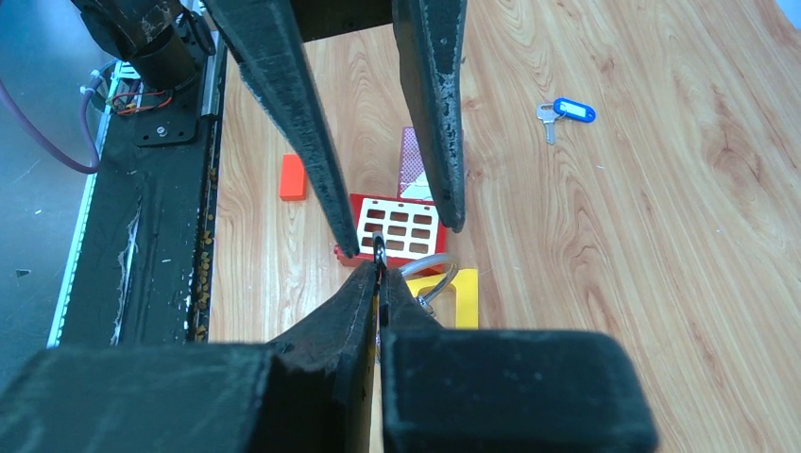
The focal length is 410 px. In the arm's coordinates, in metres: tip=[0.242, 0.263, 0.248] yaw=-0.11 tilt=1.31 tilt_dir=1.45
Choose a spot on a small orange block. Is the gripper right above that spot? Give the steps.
Small orange block: at (293, 188)
Where the gripper would land: (389, 354)
Offset right in the image: about -0.100 m
Offset up in the image: about 0.164 m
Image right, in the arm's axes = (cos(yaw), sin(yaw)) = (cos(-0.11), sin(-0.11)) = (0.994, -0.110)
Image up, in the arm's axes = (-sin(yaw), cos(yaw)) = (0.110, 0.994)
Move = offset right * image right + offset up * image up = -0.100 * (0.994, -0.110) + 0.164 * (0.110, 0.994) = (-0.081, 0.174) m
Target = tip + move = (0.242, 0.263) + (-0.081, 0.174) = (0.161, 0.437) m
Length of the move = sqrt((-0.081)^2 + 0.174^2) = 0.192 m
Lined up (within 0.02 m)? 0.192 >= 0.02, so no
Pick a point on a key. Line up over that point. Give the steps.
Key: at (546, 113)
Where the gripper would land: (389, 354)
Offset right in the image: about 0.177 m
Offset up in the image: about 0.259 m
Image right, in the arm's axes = (cos(yaw), sin(yaw)) = (cos(-0.11), sin(-0.11)) = (0.994, -0.110)
Image up, in the arm's axes = (-sin(yaw), cos(yaw)) = (0.110, 0.994)
Move = offset right * image right + offset up * image up = 0.177 * (0.994, -0.110) + 0.259 * (0.110, 0.994) = (0.204, 0.238) m
Target = tip + move = (0.242, 0.263) + (0.204, 0.238) = (0.446, 0.501) m
Length of the move = sqrt(0.204^2 + 0.238^2) = 0.313 m
Lined up already (within 0.02 m)? 0.313 >= 0.02, so no
